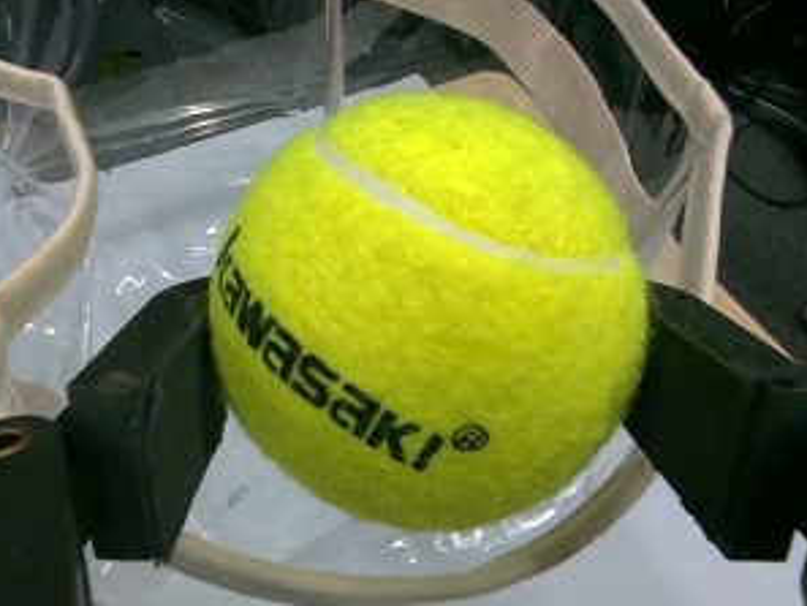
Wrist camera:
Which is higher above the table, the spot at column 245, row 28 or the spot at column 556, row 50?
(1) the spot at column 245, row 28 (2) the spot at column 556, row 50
2
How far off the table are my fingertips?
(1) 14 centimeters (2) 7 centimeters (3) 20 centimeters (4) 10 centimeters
3
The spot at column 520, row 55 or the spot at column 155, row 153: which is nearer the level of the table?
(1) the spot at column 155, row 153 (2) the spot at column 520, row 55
1
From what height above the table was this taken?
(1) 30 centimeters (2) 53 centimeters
1
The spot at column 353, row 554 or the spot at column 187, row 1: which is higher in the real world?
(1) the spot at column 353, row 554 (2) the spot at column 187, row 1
2
